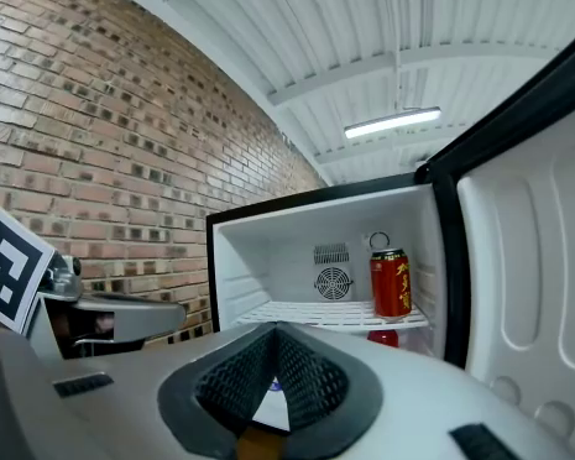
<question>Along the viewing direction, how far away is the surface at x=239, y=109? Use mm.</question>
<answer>Maybe 1156 mm.</answer>
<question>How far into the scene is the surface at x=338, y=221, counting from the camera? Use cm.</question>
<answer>It's about 41 cm away.</answer>
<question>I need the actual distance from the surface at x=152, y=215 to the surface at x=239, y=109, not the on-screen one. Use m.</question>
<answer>It comes to 0.98 m.</answer>
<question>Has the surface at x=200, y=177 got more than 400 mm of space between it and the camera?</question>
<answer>yes</answer>
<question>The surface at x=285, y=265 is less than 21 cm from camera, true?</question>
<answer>no</answer>
